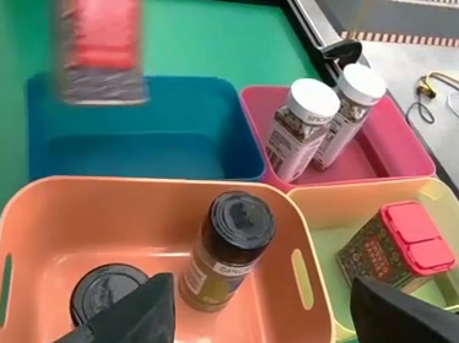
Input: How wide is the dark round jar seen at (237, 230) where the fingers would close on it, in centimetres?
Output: 4.0
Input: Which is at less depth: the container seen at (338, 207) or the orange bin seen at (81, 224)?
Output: orange bin
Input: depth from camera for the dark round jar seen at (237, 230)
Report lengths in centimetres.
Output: 24.8
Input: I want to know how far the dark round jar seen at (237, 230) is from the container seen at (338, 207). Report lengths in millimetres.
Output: 161
